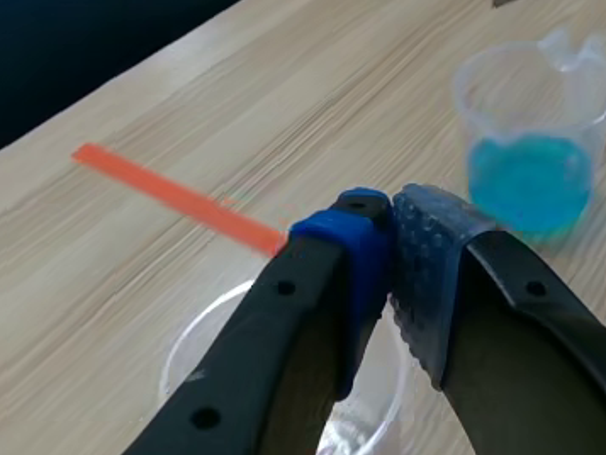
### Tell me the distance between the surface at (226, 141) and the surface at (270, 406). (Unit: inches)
They're about 18.5 in apart.

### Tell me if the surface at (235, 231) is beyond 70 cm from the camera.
Nope

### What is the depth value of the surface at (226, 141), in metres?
The surface at (226, 141) sits about 0.521 m away.

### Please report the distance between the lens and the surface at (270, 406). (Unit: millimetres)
Looks like 62 mm.

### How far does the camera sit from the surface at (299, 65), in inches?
Approximately 23.3 in.

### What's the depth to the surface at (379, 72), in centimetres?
Its depth is about 55.9 cm.

